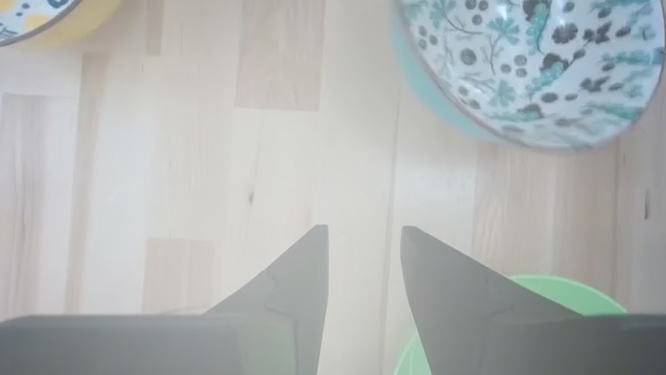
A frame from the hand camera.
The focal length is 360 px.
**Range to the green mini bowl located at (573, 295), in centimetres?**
Maybe 15.6 centimeters.

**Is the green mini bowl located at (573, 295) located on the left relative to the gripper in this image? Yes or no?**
No.

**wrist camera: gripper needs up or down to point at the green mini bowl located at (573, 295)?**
Go down.

